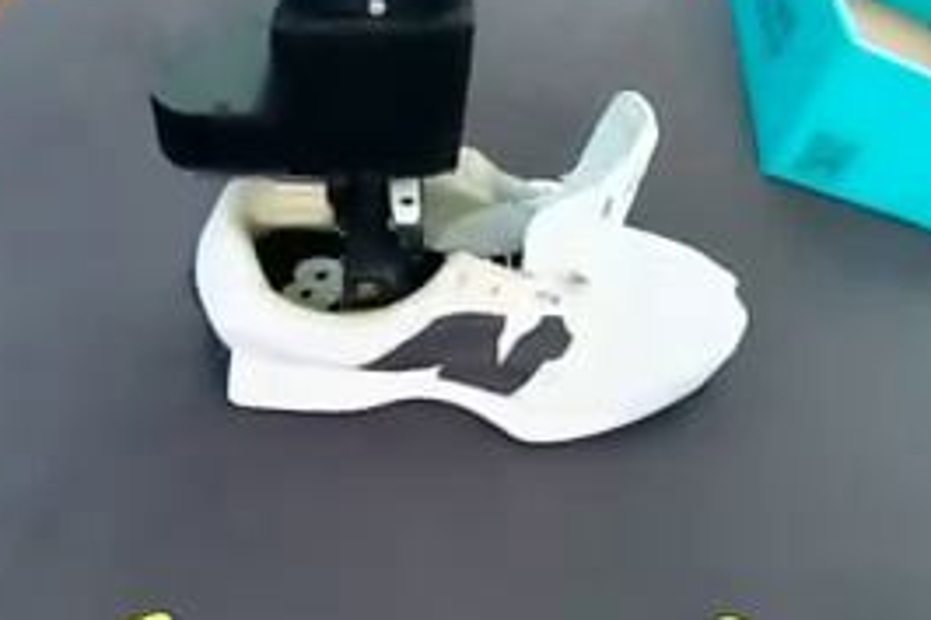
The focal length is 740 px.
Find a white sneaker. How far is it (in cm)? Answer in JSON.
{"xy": [561, 324], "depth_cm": 34.4}
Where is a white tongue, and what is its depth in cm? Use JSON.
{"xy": [586, 204], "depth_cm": 29.6}
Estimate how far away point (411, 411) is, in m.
0.390
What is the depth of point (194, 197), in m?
0.436
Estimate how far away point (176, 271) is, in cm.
41.1
